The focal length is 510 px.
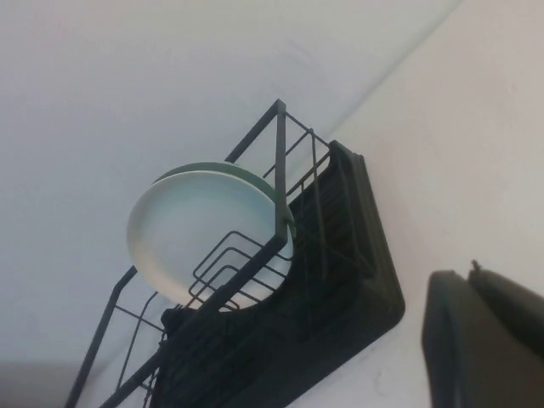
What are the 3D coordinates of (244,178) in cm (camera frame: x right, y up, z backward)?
(-2.2, 3.3, -53.5)

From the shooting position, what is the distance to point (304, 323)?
446 millimetres

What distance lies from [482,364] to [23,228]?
0.813 metres

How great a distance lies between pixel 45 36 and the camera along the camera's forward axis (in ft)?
2.146

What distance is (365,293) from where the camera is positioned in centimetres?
40.4

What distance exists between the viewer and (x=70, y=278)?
83.0 cm

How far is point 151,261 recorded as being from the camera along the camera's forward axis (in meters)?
0.599

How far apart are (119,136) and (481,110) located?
46.5 centimetres

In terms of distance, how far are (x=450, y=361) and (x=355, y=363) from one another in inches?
13.99

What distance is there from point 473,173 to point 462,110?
0.312 ft

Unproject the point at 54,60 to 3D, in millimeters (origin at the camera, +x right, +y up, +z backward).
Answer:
(-271, 192, -667)

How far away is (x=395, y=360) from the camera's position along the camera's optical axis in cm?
39.0

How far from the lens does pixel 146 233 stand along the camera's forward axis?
58.6 cm

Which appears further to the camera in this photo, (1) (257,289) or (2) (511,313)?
(1) (257,289)

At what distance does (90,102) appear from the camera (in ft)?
2.269

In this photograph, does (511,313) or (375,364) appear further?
(375,364)

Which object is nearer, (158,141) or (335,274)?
(335,274)

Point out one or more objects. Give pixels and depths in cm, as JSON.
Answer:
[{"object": "plate", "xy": [200, 224], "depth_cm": 57.2}]
